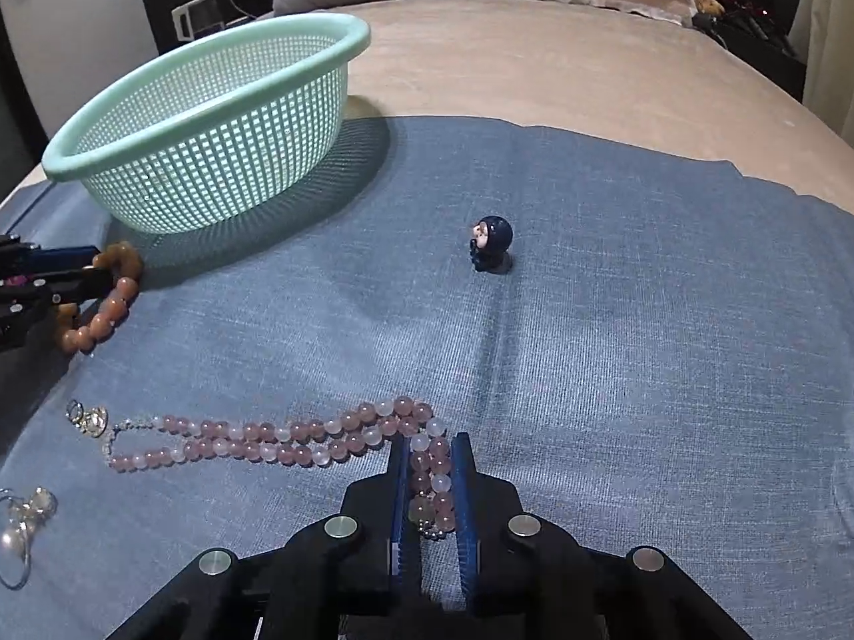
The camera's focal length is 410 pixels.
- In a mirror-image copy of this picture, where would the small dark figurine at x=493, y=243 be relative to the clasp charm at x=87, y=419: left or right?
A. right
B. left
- B
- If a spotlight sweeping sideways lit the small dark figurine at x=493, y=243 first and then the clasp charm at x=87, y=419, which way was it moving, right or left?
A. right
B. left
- B
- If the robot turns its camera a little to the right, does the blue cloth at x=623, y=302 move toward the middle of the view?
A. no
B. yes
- B
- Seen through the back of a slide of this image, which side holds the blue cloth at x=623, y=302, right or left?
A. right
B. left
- B
